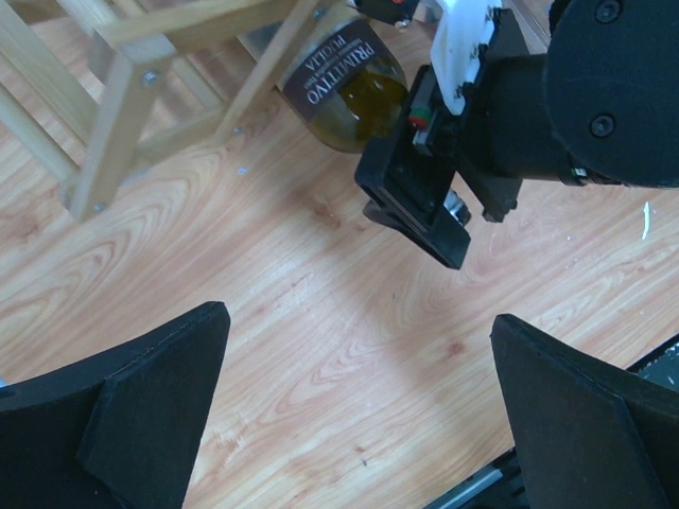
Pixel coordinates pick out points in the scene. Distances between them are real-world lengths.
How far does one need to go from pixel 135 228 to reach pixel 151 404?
33.6cm

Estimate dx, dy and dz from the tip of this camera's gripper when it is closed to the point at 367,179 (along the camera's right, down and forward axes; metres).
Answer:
(0.006, -0.052, 0.045)

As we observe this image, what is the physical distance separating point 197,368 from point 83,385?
4.6 centimetres

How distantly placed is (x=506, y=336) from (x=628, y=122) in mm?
65

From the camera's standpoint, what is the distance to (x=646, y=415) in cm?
6.6

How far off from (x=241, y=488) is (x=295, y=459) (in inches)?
2.32

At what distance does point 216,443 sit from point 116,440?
37.8 cm

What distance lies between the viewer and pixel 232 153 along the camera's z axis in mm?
393

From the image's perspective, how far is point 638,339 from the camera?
16.35 inches

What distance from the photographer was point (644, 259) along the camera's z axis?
0.41 metres

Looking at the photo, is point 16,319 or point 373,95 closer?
point 373,95

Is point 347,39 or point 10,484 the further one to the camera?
point 347,39

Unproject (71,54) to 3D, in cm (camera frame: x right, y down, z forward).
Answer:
(-21.8, -16.3, 38.1)

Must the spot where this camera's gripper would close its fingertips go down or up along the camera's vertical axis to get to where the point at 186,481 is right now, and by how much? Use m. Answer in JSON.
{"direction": "down", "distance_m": 0.039}

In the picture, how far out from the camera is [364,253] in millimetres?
405

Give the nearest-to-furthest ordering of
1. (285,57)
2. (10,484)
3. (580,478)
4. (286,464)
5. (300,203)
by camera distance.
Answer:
(10,484)
(580,478)
(285,57)
(300,203)
(286,464)

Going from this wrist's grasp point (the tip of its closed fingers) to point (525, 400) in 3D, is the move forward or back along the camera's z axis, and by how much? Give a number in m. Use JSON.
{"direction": "back", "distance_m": 0.035}

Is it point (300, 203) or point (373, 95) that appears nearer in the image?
point (373, 95)

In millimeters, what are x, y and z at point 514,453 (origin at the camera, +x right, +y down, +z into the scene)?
(169, 192, 431)

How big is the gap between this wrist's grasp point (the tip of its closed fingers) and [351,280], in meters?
0.26

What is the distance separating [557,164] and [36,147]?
0.25 meters

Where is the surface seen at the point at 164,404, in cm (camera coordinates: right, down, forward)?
(-4.0, 3.4, 10.6)

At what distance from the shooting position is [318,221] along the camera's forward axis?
0.40 metres

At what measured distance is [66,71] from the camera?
23.7 centimetres

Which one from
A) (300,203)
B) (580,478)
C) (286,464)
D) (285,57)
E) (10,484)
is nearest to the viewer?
(10,484)

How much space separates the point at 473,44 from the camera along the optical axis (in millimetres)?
191

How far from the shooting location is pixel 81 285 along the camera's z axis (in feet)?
1.34
